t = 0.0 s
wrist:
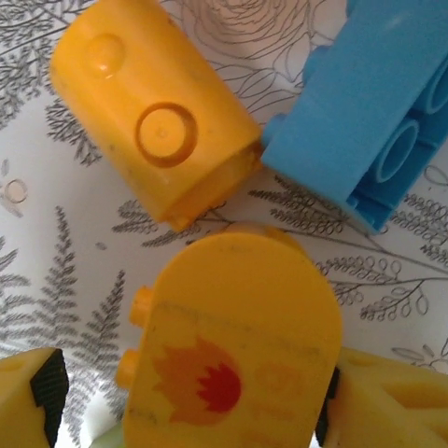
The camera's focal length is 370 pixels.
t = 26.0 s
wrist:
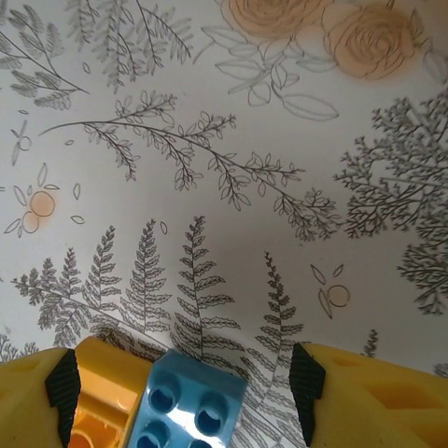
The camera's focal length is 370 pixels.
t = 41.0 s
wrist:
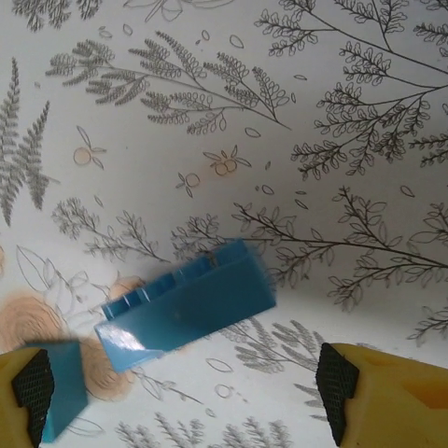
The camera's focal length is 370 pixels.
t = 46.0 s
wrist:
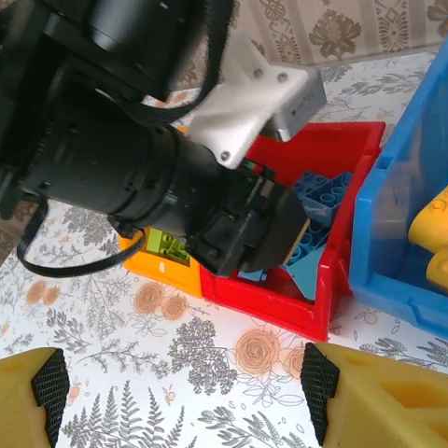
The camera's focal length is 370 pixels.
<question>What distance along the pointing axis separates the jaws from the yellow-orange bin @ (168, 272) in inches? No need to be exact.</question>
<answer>That'd be 10 inches.</answer>
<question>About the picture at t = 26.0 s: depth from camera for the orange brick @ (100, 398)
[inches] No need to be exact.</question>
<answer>It's about 5 inches away.</answer>
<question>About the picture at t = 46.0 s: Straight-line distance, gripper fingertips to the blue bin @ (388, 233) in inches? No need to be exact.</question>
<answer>I estimate 9 inches.</answer>
